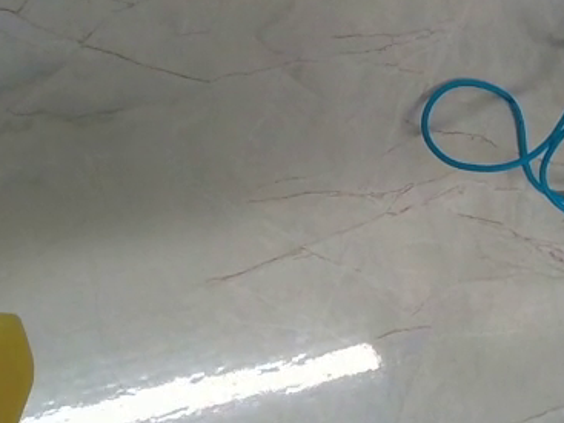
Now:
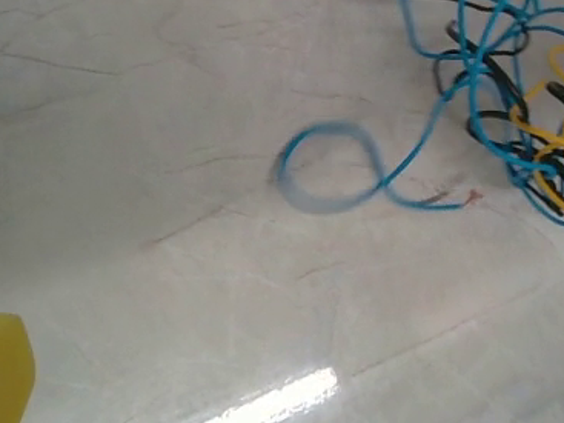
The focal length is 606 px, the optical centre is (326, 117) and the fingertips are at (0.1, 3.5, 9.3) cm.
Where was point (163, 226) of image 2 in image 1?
[237, 261]
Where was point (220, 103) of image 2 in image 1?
[321, 128]
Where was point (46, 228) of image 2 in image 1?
[107, 249]
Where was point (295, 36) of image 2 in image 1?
[421, 56]
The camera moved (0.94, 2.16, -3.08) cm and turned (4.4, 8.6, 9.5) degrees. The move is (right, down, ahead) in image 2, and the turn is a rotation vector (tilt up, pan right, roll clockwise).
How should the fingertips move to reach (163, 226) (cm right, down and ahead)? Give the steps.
Same point in image 1: (237, 261)
Lens distortion: small
With the camera's turn undone = (237, 261) rotated by (-4.4, -8.6, -9.5) degrees = (169, 338)
Parallax in y = 338 − 226 = 112 px
Pixels from centre = 338 − 117 = 221 px
Depth = (focal length × move down − pixels from centre × move ahead) ÷ parallax = (606 × 2.16 − 221 × (-3.08)) ÷ 112 = (1308.96 − (-680.68)) ÷ 112 = 1989.64 ÷ 112 = 17.8 cm
Right of the camera = (x − centre x) × depth ÷ focal length = (163 − 326) × 17.8 ÷ 606 = -4.8 cm
Down from the camera = (y − centre y) × depth ÷ focal length = (226 − 117) × 17.8 ÷ 606 = 3.2 cm
From the fingertips = (right, down, depth) − fingertips = (-4.8, 3.2, 17.8) − (0.1, 3.5, 9.3) = (-4.9, -0.3, 8.5) cm
Between the fingers? no
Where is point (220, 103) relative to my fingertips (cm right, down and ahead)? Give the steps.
Same point in image 1: (321, 128)
Lens distortion: small
With the camera's turn undone = (321, 128) rotated by (-4.4, -8.6, -9.5) degrees = (235, 183)
Parallax in y = 183 − 103 = 80 px
Pixels from centre = 183 − 117 = 66 px
Depth = (focal length × move down − pixels from centre × move ahead) ÷ parallax = (606 × 2.16 − 66 × (-3.08)) ÷ 80 = (1308.96 − (-203.28)) ÷ 80 = 1512.24 ÷ 80 = 18.9 cm
Right of the camera = (x − centre x) × depth ÷ focal length = (220 − 326) × 18.9 ÷ 606 = -3.3 cm
Down from the camera = (y − centre y) × depth ÷ focal length = (103 − 117) × 18.9 ÷ 606 = -0.4 cm
From the fingertips = (right, down, depth) − fingertips = (-3.3, -0.4, 18.9) − (0.1, 3.5, 9.3) = (-3.4, -3.9, 9.6) cm
Between the fingers? no
